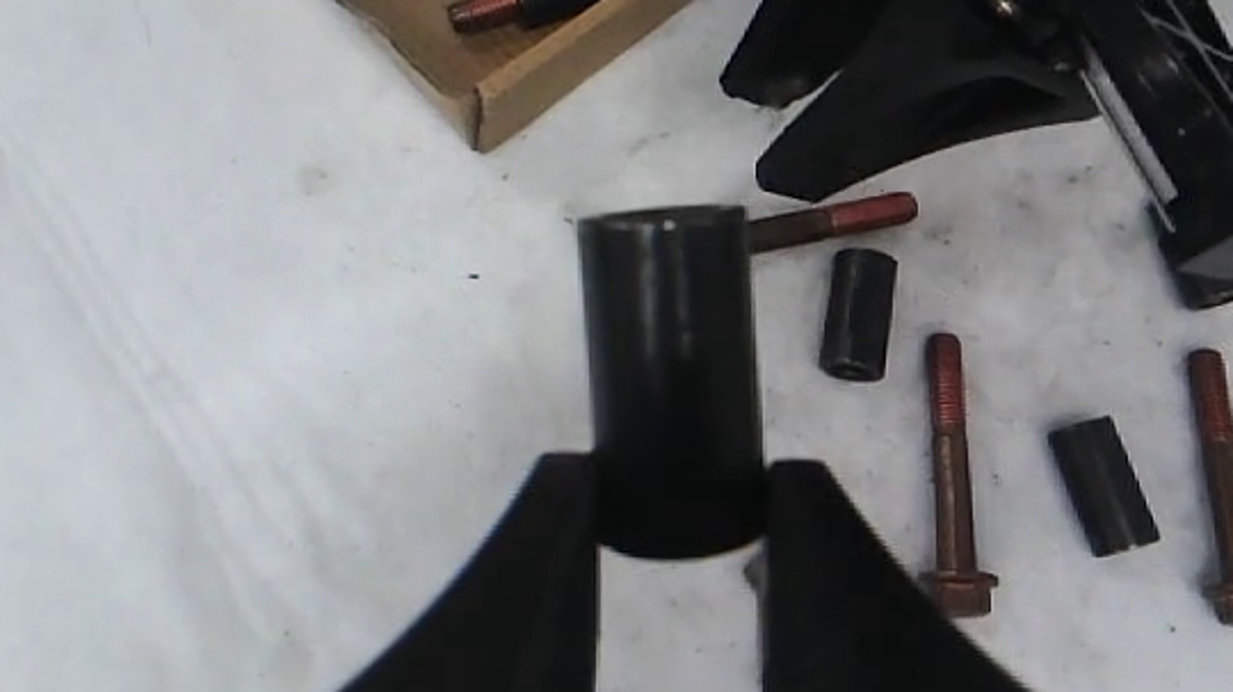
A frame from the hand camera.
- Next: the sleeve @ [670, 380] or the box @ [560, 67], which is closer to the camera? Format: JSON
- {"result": "sleeve"}
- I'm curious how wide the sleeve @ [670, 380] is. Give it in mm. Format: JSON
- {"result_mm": 17}
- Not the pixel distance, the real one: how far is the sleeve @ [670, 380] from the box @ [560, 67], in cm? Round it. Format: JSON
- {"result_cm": 21}
